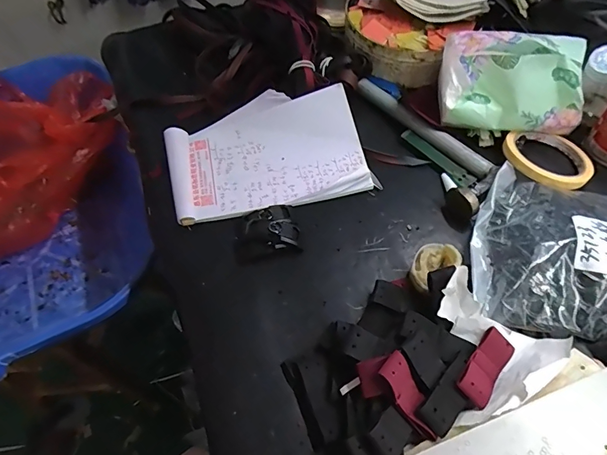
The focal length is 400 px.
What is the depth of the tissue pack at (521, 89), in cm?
44.9
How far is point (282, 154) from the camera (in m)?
0.434
